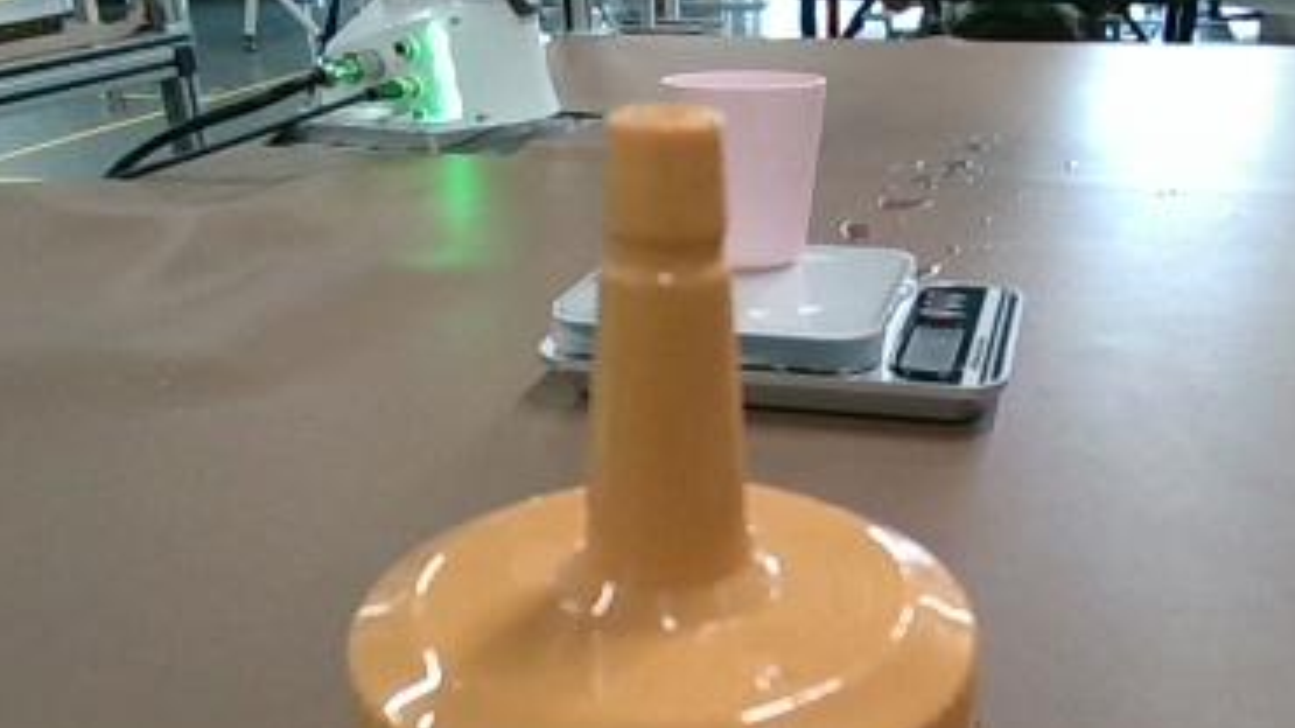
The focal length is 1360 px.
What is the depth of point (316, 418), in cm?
57.0
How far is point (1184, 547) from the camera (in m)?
0.465
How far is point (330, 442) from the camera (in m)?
0.547
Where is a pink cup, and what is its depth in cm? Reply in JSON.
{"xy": [775, 110], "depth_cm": 59.6}
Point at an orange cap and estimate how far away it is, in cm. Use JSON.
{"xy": [666, 698], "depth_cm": 9.5}
